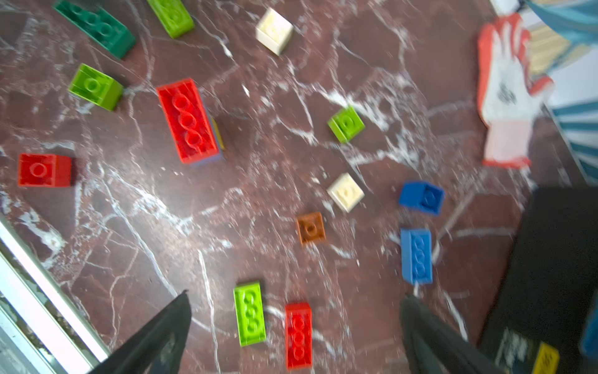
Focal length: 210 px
Dragging the mouse pointer from the lime oblong brick seen at (248, 292) to the blue brick seen at (416, 239) in this image, which way would it move, left or right?
=> right
Of the lime oblong brick seen at (248, 292) and the blue brick seen at (416, 239), how many sit further right in the photo than the blue brick seen at (416, 239): one or none?
=> none
